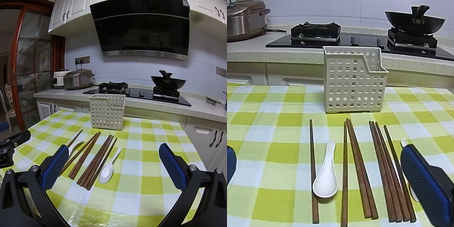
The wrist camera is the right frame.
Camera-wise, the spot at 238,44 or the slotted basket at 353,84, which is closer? the slotted basket at 353,84
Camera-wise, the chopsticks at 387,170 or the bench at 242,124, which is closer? the chopsticks
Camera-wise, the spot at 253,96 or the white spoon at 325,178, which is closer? the white spoon at 325,178
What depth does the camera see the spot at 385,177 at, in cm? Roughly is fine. about 31 cm
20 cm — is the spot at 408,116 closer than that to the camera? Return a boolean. false
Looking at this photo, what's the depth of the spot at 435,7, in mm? about 1019 mm
